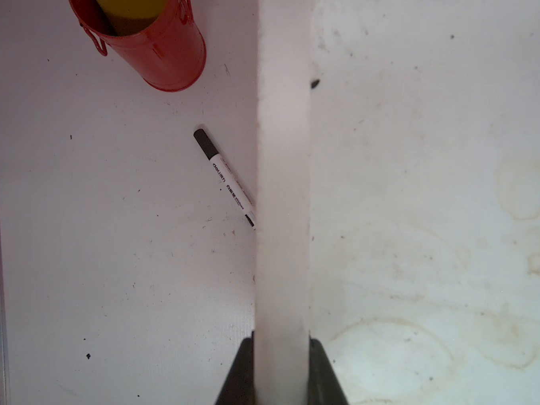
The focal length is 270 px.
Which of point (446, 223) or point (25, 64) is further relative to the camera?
point (25, 64)

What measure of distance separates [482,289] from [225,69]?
33.5 centimetres

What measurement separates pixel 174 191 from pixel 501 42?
1.060 ft

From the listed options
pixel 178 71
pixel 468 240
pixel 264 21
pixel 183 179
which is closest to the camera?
pixel 264 21

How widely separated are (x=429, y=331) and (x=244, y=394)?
87 mm

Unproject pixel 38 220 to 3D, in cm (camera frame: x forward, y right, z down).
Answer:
(35.0, -29.6, 2.1)

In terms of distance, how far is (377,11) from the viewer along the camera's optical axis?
4.44 inches

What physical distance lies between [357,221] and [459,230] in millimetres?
43

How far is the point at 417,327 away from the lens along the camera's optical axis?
11.2cm

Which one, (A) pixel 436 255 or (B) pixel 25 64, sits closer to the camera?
(A) pixel 436 255

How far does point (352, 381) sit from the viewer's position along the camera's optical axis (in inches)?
4.47

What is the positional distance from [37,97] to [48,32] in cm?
7.9

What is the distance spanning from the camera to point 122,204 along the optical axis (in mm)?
346

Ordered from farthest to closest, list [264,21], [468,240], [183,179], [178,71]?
1. [183,179]
2. [178,71]
3. [468,240]
4. [264,21]

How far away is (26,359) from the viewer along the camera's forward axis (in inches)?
13.83

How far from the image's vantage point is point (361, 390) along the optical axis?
0.113 metres

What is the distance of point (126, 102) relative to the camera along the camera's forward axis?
345 millimetres

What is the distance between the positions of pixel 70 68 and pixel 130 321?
0.312 m

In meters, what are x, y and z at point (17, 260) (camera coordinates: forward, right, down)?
(0.350, -0.323, 0.070)

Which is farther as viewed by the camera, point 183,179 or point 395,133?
point 183,179

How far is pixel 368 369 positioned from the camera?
113 millimetres

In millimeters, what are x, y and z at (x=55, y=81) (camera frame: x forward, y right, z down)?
(349, -274, -144)

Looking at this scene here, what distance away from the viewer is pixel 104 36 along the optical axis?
0.234m
